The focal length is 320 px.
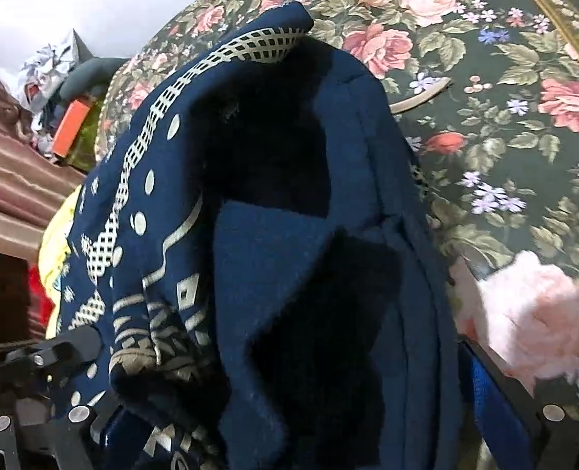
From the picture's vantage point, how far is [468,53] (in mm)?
181

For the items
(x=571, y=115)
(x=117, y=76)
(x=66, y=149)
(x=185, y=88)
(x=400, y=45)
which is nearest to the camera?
(x=185, y=88)

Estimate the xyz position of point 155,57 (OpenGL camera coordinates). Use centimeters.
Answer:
(-23.6, 30.9, -46.6)

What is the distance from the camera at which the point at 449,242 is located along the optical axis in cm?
11.7

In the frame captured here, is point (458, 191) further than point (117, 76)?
No

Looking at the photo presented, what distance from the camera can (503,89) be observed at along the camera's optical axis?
155 millimetres

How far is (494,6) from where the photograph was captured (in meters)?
0.176

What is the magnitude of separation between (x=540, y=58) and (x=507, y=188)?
123 millimetres

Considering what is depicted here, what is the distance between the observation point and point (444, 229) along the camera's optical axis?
12.3 centimetres

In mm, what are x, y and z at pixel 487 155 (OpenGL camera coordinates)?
(102, 43, -141)

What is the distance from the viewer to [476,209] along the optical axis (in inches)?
4.78

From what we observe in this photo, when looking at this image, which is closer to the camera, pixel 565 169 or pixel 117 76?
pixel 565 169

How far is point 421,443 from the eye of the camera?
0.245ft

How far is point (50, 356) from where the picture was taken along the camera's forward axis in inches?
4.77

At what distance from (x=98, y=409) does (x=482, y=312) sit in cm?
12.9

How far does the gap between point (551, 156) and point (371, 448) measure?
0.154m

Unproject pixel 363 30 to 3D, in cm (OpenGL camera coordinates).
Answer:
(5.9, 17.6, -23.1)

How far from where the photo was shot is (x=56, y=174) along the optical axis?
4.898ft

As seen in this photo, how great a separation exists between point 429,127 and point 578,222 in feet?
0.352

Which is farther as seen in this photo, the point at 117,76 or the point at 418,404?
the point at 117,76

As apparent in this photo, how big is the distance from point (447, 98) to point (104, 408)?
0.232m

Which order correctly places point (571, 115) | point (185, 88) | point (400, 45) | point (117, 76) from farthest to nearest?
1. point (117, 76)
2. point (400, 45)
3. point (571, 115)
4. point (185, 88)

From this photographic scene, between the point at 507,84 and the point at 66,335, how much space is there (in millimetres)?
292
